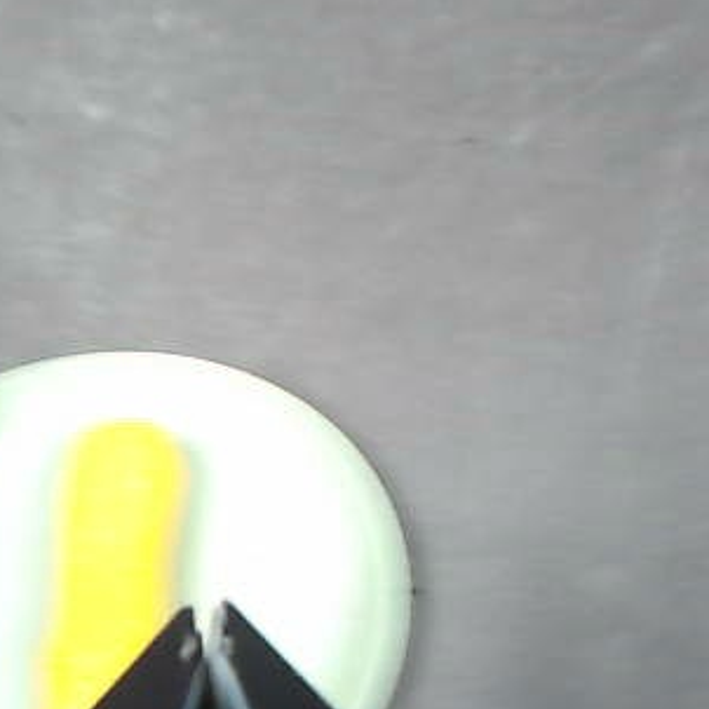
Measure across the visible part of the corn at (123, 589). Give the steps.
True size ≈ 3.9 cm
Edges: (53, 581), (174, 595)
Size in the image = √((174 − 53)² + (595 − 581)²) = 122 px
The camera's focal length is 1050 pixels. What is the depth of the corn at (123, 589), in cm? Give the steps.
Distance = focal length × true size / size in the image = 1050 × 3.9 / 122 = 33.6 cm
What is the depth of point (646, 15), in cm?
55.1
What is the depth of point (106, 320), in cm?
45.3
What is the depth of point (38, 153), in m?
0.526
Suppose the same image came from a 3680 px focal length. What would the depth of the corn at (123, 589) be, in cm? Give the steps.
Distance = focal length × true size / size in the image = 3680 × 3.9 / 122 = 117.6 cm
